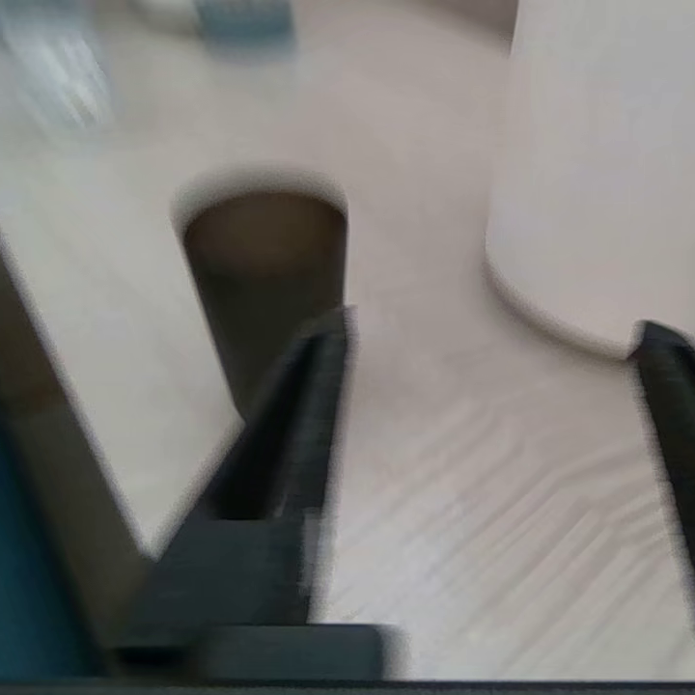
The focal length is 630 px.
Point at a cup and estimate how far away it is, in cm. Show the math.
Location: (267, 280)
Opposite edges: (207, 315), (343, 271)
Size in pixels = √((343 − 207)² + (315 − 271)²) = 143 px
Physical size ≈ 7.2 cm
Distance = focal length × physical size ÷ size in pixels = 630 × 7.2 ÷ 143 = 31.7 cm
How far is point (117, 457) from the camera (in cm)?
34.0
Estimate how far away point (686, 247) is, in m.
0.35
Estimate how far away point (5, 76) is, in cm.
71.6
